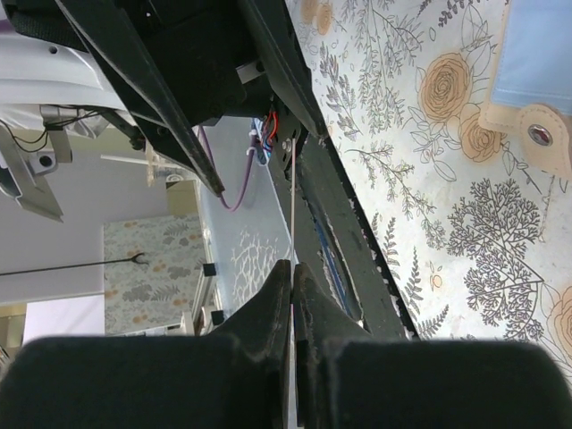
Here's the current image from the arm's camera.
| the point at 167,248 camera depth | 231.3 centimetres. |
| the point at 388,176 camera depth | 27.8 centimetres. |
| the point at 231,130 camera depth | 65.4 centimetres. |
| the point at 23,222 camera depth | 227.0 centimetres. |
